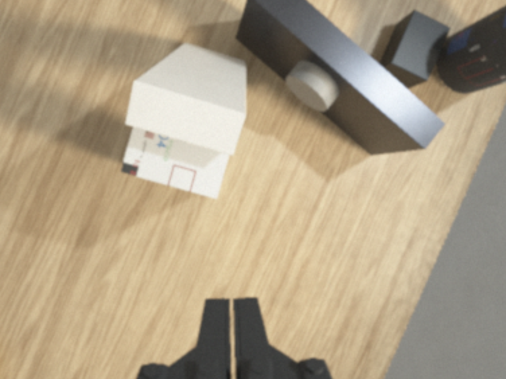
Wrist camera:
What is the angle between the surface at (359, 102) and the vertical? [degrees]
1
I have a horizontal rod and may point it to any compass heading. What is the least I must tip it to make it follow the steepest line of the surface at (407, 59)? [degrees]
1
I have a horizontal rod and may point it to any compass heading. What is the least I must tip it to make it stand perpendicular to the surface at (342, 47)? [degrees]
90
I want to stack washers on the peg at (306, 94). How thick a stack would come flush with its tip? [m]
0.017
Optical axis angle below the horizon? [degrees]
82
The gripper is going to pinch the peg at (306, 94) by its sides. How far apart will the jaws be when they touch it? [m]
0.045
